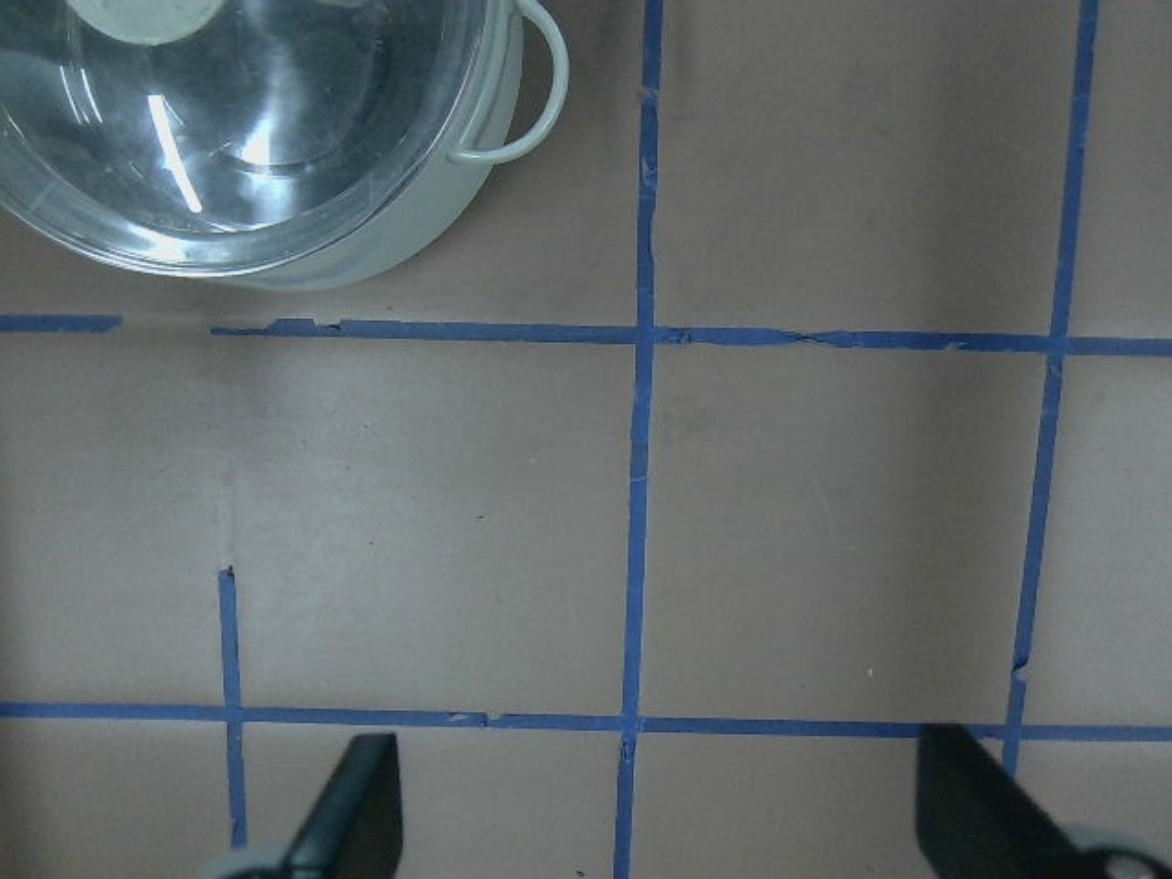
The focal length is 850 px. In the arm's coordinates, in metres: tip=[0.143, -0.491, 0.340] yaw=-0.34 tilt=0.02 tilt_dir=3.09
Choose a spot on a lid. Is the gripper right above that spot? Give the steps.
Lid: pixel (185, 136)
Going straight down, the gripper lands at: (620, 482)
Offset right in the picture ≈ -0.210 m
Offset up in the picture ≈ 0.182 m
Picture right, in the arm's axes = (cos(yaw), sin(yaw)) = (cos(-0.34), sin(-0.34)) = (0.943, -0.333)
Picture up, in the arm's axes = (-sin(yaw), cos(yaw)) = (0.333, 0.943)
Move = offset right × picture right + offset up × picture up = -0.210 × (0.943, -0.333) + 0.182 × (0.333, 0.943) = (-0.137, 0.242) m
New position = tip + move = (0.143, -0.491) + (-0.137, 0.242) = (0.006, -0.249) m
Length of the move = √((-0.137)² + 0.242²) = 0.278 m
Lined up (within 0.02 m)? 0.278 ≥ 0.02, so no
